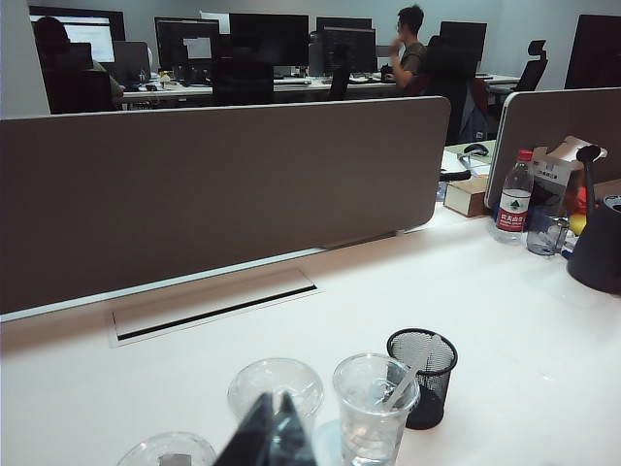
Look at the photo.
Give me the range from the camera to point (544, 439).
That's 57.2 cm.
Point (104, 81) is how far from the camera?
Its depth is about 276.0 cm.
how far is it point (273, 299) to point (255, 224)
Around 16.6 cm, point to point.
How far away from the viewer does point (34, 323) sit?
Approximately 76.6 cm.
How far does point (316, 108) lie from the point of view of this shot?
87.6 cm.
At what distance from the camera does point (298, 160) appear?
Looks like 90.2 cm.
